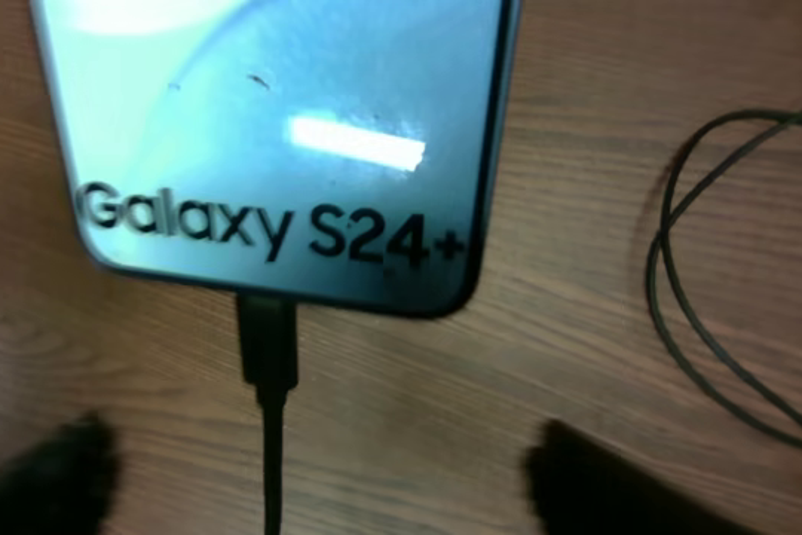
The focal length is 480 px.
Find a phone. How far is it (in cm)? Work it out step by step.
Location: (281, 125)
Edges: (64, 158), (496, 158)
Span in pixels = 496 - 64 = 432 px
Actual span ≈ 6.7 cm
Distance = focal length × actual span / span in pixels = 480 × 6.7 / 432 = 7.4 cm
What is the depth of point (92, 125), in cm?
7.5
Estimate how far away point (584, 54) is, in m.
0.329
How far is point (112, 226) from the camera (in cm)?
8.1
